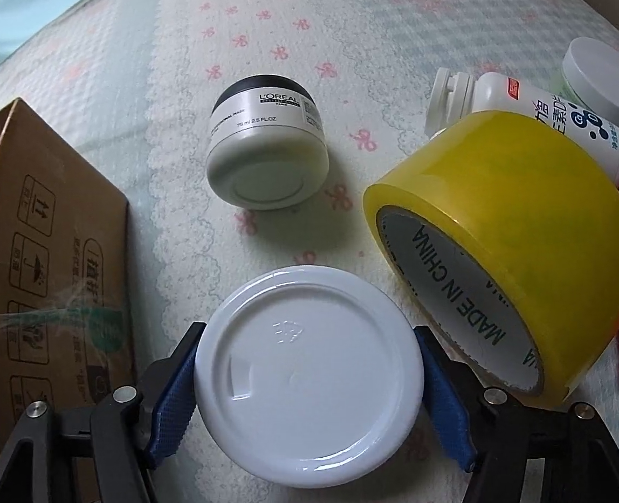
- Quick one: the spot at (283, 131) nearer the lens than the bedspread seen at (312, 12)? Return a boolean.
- True
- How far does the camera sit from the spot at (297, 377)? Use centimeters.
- Around 9.0cm.
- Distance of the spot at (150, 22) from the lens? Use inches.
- I'd say 10.0in.
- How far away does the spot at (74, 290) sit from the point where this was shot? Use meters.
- Its depth is about 0.118m.
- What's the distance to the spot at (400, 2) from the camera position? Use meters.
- It's 0.206m away.
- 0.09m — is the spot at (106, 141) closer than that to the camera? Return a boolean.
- False
